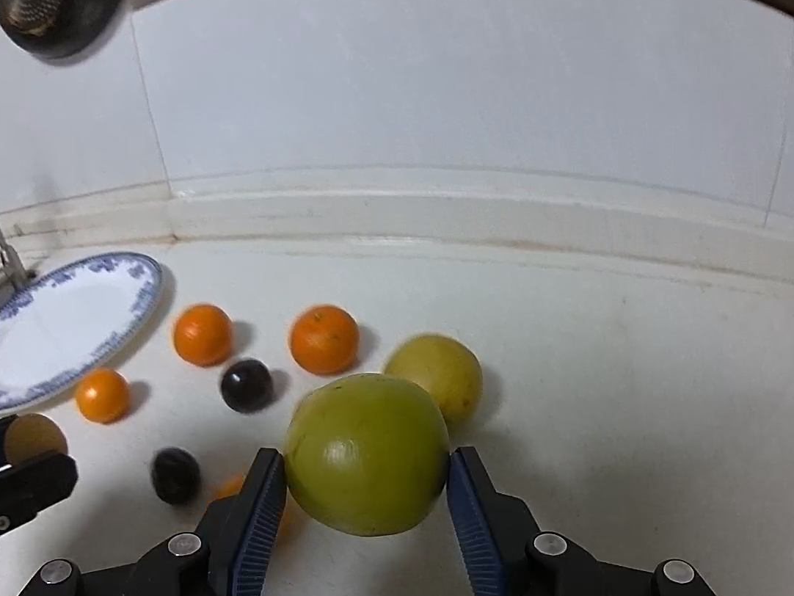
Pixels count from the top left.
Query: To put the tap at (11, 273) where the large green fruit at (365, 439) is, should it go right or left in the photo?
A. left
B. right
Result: B
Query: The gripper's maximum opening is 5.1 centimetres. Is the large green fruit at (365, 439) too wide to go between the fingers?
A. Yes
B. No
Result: B
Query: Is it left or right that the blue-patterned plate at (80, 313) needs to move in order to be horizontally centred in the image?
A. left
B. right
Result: B
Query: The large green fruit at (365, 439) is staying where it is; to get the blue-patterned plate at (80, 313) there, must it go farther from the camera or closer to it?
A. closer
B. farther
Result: A
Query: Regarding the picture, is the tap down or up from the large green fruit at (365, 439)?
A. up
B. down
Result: A
